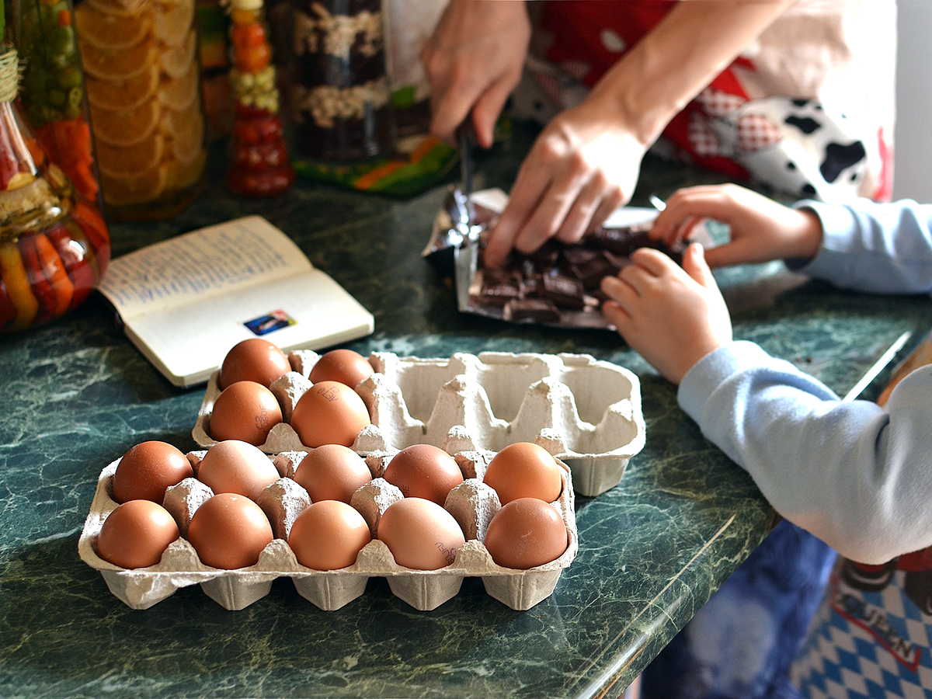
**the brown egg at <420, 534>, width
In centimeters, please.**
Around 4cm

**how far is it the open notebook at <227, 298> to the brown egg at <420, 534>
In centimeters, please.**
Around 31cm

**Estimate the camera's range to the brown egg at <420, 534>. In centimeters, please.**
Around 65cm

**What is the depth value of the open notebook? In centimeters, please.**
Around 90cm

